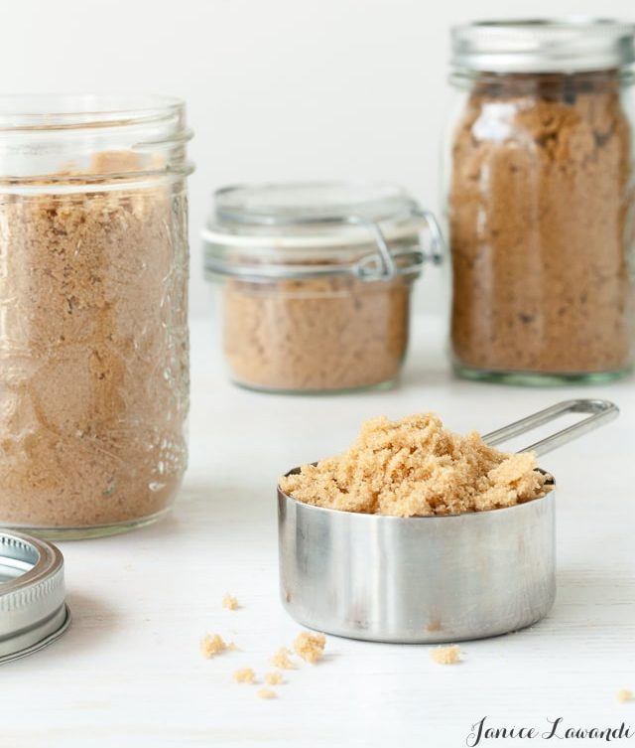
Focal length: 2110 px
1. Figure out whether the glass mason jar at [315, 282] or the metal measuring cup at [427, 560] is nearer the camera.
the metal measuring cup
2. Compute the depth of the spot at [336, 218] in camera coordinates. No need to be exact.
79 centimetres
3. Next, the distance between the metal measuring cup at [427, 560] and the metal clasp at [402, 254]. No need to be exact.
27 centimetres
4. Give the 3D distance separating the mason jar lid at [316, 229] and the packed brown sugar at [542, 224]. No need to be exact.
8 centimetres
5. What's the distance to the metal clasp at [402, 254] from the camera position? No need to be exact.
80 centimetres
